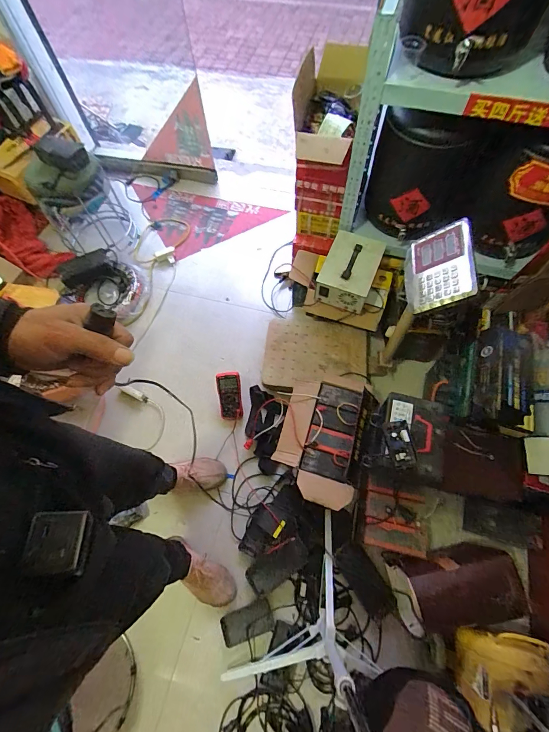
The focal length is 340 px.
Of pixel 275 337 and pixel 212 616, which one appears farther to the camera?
pixel 275 337

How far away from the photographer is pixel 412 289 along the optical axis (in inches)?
35.07

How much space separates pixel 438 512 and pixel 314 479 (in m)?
0.465

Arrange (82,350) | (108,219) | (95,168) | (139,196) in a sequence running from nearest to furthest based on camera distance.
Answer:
(82,350) → (95,168) → (108,219) → (139,196)

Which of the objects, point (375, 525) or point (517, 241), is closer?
point (375, 525)

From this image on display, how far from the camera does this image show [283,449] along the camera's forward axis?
1.140m

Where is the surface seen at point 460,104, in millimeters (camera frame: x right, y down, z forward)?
(473, -664, 874)

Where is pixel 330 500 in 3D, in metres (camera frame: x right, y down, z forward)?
(0.160, 0.385, 0.985)

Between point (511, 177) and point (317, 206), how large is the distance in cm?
63.6

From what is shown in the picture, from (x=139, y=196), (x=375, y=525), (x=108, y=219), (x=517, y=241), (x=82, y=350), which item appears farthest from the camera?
(x=139, y=196)

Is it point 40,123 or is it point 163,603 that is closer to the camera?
point 163,603

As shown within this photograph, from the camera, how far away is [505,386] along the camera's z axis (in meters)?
0.988

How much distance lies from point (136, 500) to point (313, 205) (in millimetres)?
1197

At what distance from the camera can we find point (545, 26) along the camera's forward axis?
0.747 m

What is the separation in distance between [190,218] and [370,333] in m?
1.142

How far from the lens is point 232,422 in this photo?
4.477 feet

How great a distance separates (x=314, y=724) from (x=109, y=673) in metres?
0.592

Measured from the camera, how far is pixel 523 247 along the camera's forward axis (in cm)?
117.3

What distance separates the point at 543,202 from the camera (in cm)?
102.4

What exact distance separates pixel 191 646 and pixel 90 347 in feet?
3.758

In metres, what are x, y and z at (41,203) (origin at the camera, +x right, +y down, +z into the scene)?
(-0.955, -0.667, 1.410)

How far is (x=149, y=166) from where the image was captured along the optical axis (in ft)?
6.188

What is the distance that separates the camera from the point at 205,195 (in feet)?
6.243
